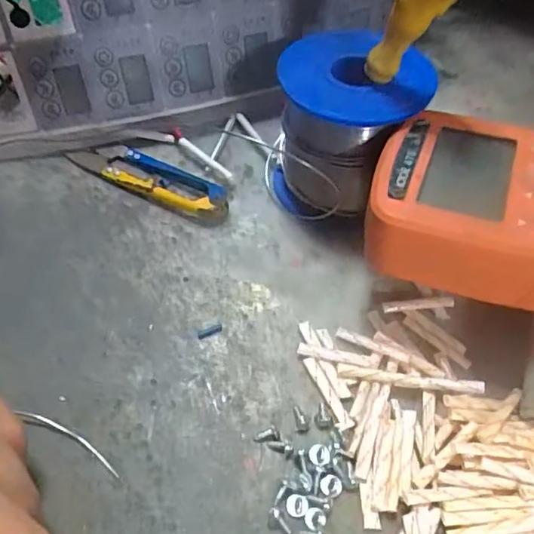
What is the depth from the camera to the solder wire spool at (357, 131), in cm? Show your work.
Edge pixels: (353, 29), (353, 216)
Physical size across the view ≈ 8.6 cm
Size in pixels = 216 − 29 = 187 px
Focal length ≈ 530 px
Distance from the camera = focal length × physical size ÷ size in pixels = 530 × 8.6 ÷ 187 = 24.4 cm
